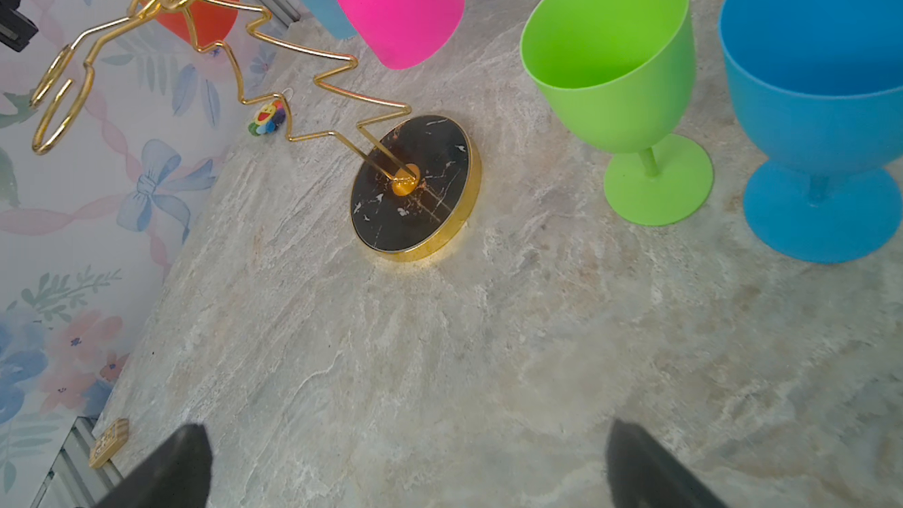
> sideways offset the green cup seen at (608,50) vs gripper
In cm, please.
13.0 to the right
> What about the blue cup seen at (866,16), within 48 centimetres of the jaw tips? Reply YES or NO.
YES
> Say the depth of the green cup seen at (608,50). In cm, please.
28.6
